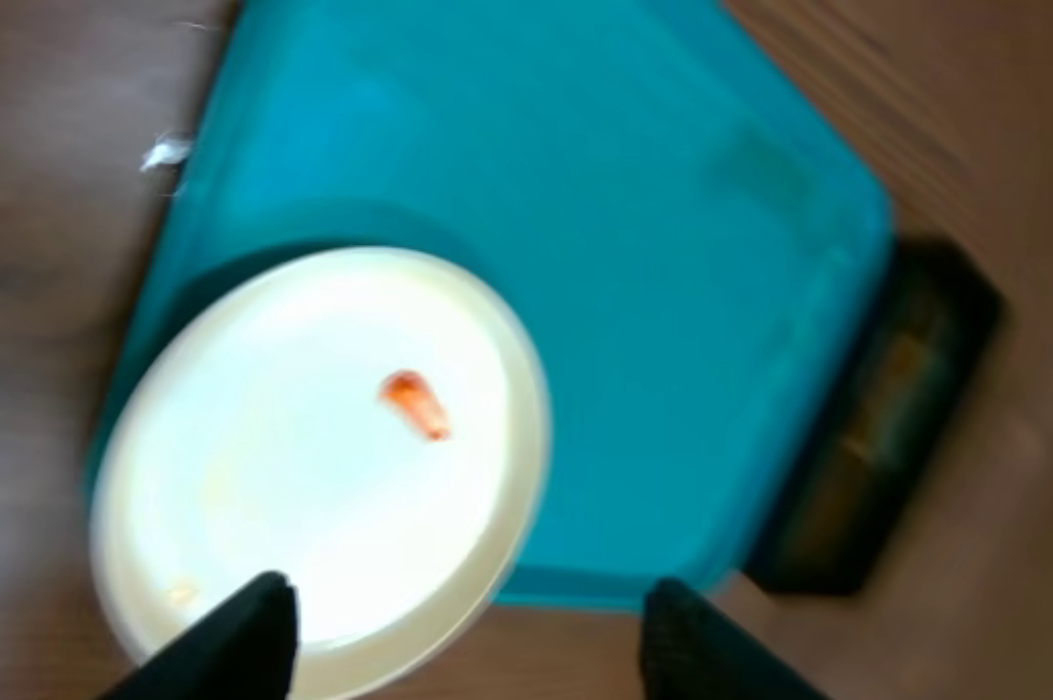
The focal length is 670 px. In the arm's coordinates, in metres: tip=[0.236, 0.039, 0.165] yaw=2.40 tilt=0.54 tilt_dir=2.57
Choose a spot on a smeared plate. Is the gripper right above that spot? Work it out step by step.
Smeared plate: pixel (324, 461)
Where the gripper would land: (225, 322)
Gap right in the image ≈ 0.032 m
Gap up in the image ≈ -0.064 m
Image right, in the arm's axes = (cos(yaw), sin(yaw)) = (cos(2.40), sin(2.40)) = (-0.737, 0.675)
Image up, in the arm's axes = (-sin(yaw), cos(yaw)) = (-0.675, -0.737)
Move = gap right * image right + gap up * image up = 0.032 * (-0.737, 0.675) + (-0.064) * (-0.675, -0.737) = (0.020, 0.069) m
Target = tip + move = (0.236, 0.039) + (0.020, 0.069) = (0.256, 0.108) m
Length of the move = sqrt(0.020^2 + 0.069^2) = 0.072 m
Lined up (within 0.02 m)? 0.072 >= 0.02, so no
